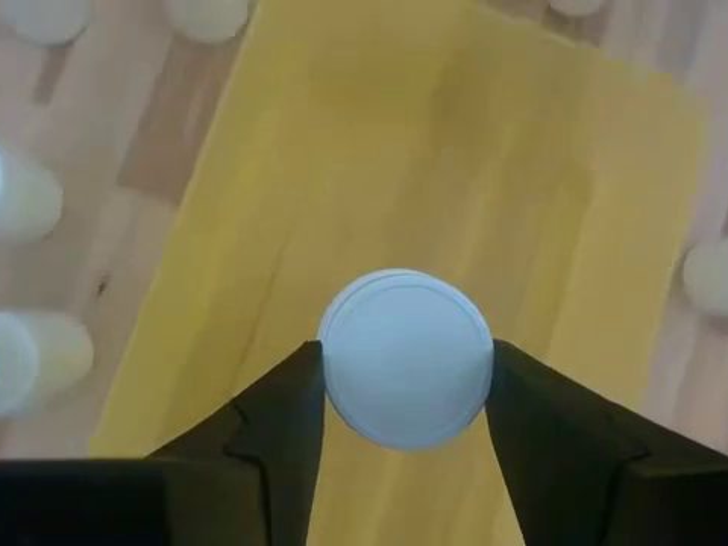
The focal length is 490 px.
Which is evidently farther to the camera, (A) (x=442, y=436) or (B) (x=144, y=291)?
(B) (x=144, y=291)

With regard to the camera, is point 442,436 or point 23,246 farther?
point 23,246

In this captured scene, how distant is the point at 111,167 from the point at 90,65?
0.05m

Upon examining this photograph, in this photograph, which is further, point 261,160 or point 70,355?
point 261,160

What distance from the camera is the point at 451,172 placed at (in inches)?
10.01

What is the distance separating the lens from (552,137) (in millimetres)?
261

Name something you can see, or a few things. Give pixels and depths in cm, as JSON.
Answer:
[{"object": "yellow basket", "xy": [478, 182], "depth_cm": 25.5}, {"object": "pill bottle", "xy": [405, 360], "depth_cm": 10.1}]

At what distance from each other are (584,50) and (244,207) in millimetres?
162

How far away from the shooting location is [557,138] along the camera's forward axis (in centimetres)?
26.1

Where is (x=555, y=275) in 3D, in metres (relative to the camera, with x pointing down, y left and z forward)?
(0.001, -0.099, 0.256)

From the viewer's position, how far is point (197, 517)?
0.04 meters

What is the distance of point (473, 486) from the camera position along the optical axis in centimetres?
24.4

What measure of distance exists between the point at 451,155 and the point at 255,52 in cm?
11.2

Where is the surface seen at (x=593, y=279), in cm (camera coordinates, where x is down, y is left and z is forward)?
(0.4, -11.9, 25.7)

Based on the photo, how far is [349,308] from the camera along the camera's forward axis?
10.2cm

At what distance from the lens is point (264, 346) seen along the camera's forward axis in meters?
0.24

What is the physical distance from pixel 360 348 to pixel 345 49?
20.0 cm

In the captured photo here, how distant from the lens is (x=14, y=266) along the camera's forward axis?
0.23 m
